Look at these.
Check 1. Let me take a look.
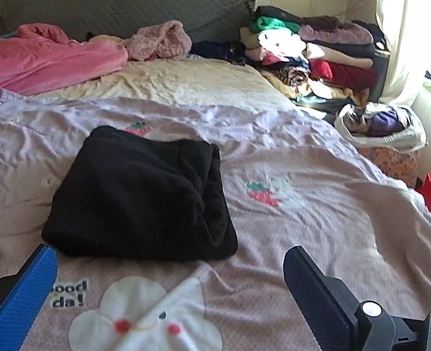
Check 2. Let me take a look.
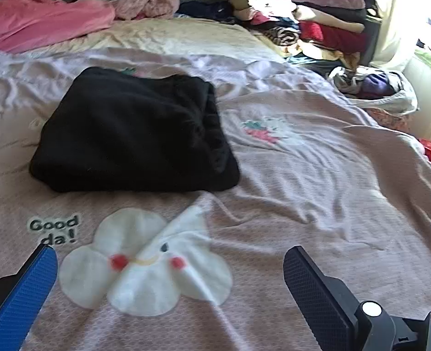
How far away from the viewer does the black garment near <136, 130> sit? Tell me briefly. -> It's roughly 261 millimeters from the lens.
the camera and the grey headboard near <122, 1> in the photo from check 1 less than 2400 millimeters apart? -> Yes
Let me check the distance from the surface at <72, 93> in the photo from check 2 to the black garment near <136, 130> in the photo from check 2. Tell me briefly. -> The distance is about 115 millimeters.
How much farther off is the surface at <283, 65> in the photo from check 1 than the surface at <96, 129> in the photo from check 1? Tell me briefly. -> By about 1171 millimeters.
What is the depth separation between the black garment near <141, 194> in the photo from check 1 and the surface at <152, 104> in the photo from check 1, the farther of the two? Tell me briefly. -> That's about 396 millimeters.
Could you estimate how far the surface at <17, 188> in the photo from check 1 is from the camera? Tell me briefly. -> Roughly 344 millimeters from the viewpoint.
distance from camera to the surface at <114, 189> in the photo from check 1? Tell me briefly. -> It's 285 millimeters away.
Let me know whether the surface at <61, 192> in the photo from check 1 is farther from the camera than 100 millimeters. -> Yes
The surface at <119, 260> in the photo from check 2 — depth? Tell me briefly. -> That's 201 millimeters.
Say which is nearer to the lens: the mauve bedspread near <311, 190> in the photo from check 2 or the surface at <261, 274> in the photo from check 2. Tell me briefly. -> The surface at <261, 274> in the photo from check 2, by the look of it.
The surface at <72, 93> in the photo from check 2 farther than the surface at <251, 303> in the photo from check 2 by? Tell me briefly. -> Close to 101 millimeters.
